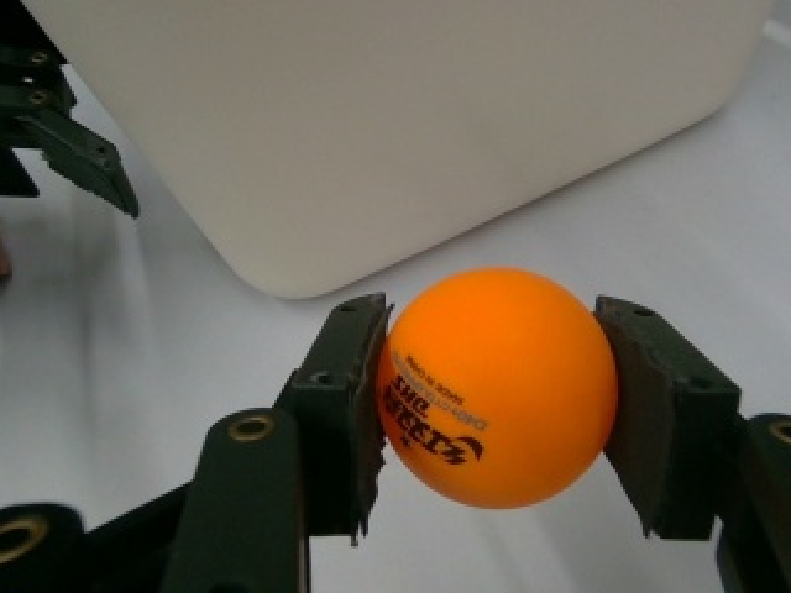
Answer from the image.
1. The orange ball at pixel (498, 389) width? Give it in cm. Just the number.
3.3
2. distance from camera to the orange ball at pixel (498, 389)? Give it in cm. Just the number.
6.2
